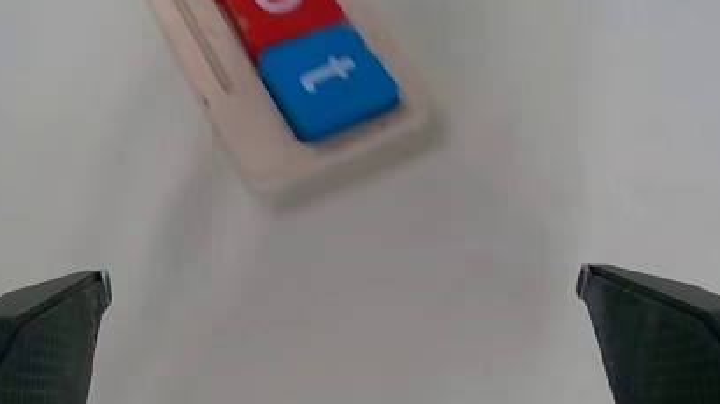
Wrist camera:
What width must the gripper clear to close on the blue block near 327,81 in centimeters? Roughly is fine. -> 3
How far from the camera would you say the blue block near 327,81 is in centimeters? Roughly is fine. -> 22
